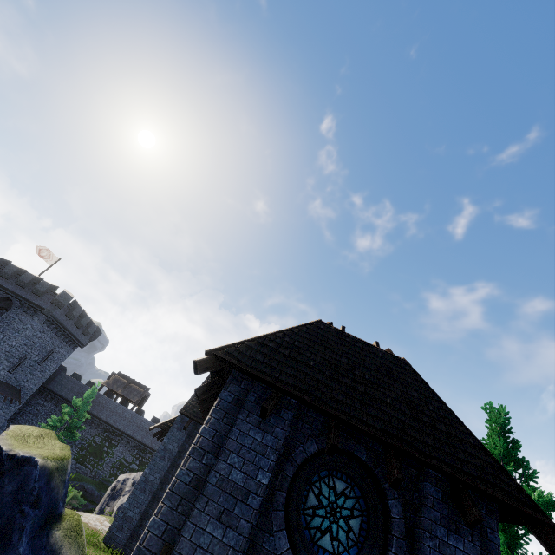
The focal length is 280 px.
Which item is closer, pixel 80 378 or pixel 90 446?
pixel 90 446

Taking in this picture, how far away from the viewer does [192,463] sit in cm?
511

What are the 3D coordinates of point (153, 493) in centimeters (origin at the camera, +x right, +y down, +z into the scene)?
(-618, 1081, 1387)

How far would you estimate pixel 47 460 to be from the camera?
15.7 ft

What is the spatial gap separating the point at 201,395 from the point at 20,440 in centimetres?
354

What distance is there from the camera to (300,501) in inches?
206

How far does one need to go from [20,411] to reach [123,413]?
44.8 feet

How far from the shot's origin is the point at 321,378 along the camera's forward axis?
21.0 feet

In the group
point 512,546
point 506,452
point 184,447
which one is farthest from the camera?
point 184,447

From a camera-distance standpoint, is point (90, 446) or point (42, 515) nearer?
point (42, 515)

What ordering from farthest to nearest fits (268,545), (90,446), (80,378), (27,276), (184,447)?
1. (80,378)
2. (90,446)
3. (27,276)
4. (184,447)
5. (268,545)

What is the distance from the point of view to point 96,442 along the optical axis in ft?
124

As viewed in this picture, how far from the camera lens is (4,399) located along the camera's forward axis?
31.8 metres

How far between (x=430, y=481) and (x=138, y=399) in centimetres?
4592

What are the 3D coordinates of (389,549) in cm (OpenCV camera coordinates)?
(199, 483, 493)

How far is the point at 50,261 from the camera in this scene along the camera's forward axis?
37094 millimetres

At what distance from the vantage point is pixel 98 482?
1262 inches

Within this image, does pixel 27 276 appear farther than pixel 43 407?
No

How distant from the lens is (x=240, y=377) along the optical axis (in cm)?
614

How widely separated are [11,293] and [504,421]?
46310 millimetres

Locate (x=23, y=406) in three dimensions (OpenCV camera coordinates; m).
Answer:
(-35.48, 18.01, 38.81)

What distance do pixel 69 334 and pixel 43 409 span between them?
39.8ft

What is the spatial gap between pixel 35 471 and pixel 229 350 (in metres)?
3.64
